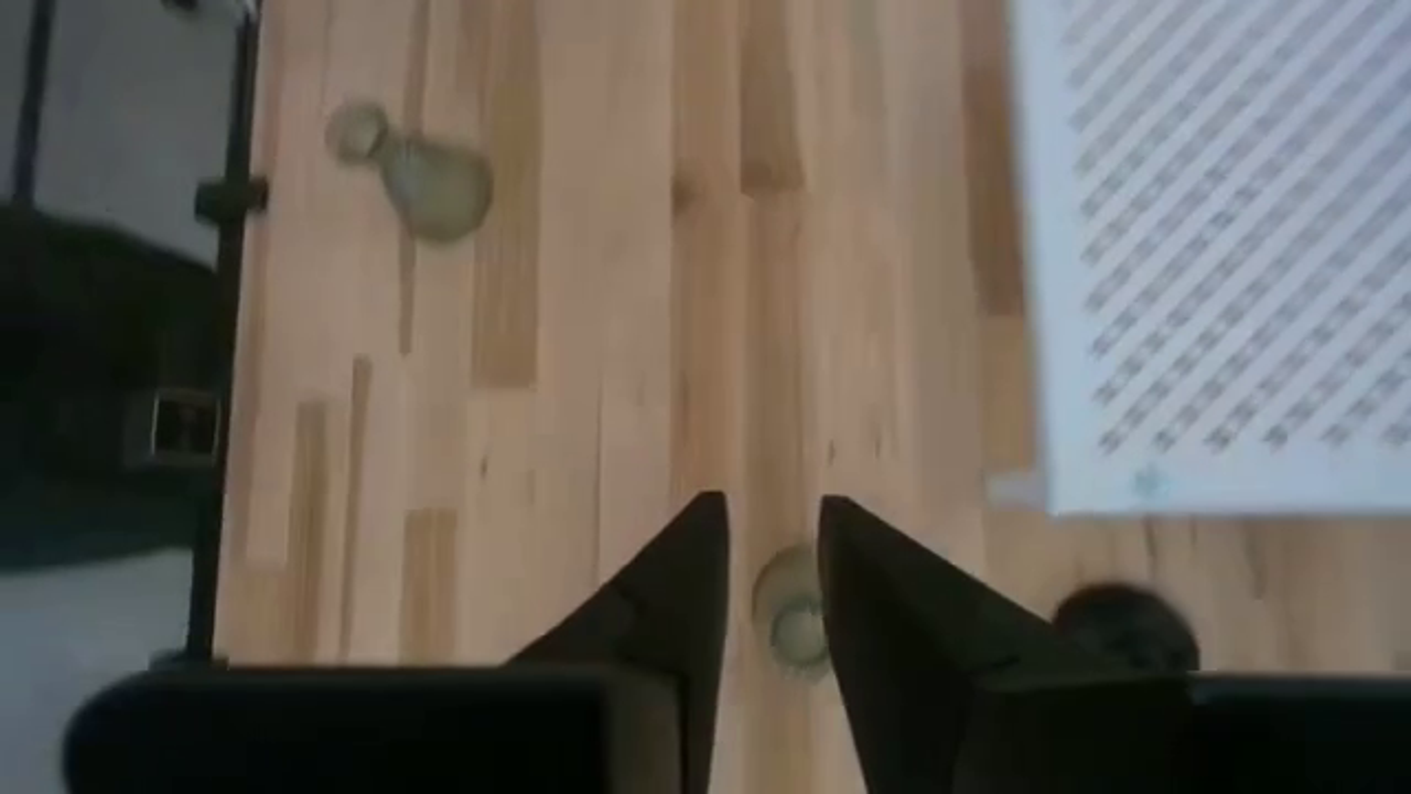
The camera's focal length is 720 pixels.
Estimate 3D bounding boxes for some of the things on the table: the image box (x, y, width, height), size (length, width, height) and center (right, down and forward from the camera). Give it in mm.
1. grey-green chess pawn: [326, 101, 168, 142]; [54, 50, 90]; [-172, -132, 431] mm

